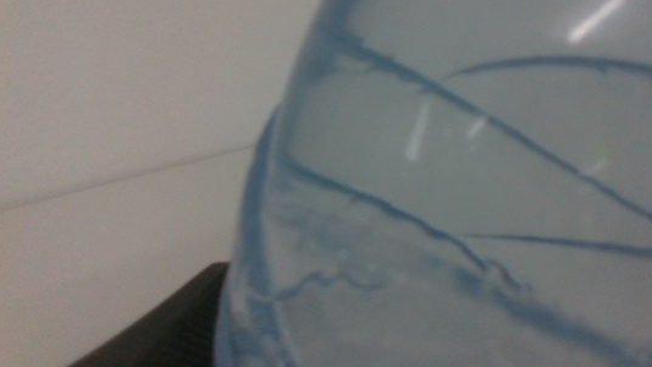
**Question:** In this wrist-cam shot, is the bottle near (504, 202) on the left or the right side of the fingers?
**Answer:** Right.

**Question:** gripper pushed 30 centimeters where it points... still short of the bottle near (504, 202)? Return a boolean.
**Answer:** False

